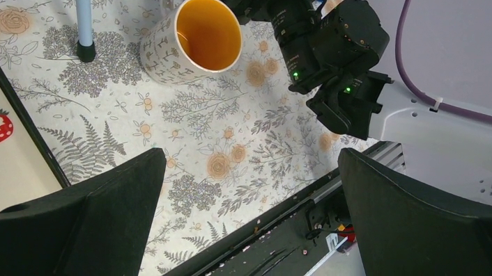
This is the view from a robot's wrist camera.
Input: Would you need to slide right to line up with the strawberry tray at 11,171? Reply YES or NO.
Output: NO.
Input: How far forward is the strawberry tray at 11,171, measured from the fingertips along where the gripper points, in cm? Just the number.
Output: 6.8
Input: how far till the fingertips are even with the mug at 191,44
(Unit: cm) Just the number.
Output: 26.7
